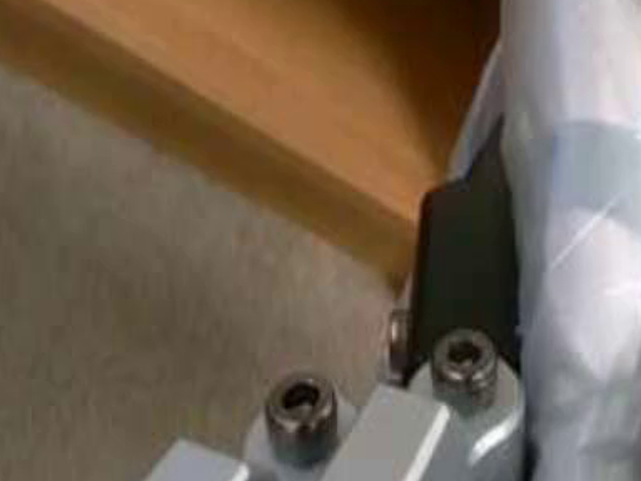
* **point 211,324 z-depth (centimetres):** 45
* **point 326,70 depth (centimetres):** 45
* **camera-to-point 87,364 distance (centimetres):** 41
* **point 19,119 depth estimate (centimetres):** 43
* **point 279,144 distance from point 19,134 (centimetres):** 12
* **Euclidean point 326,70–point 211,324 (centimetres):** 12
* **range point 19,119 to point 87,364 (centimetres):** 10
* **point 19,134 observed depth (centimetres):** 43
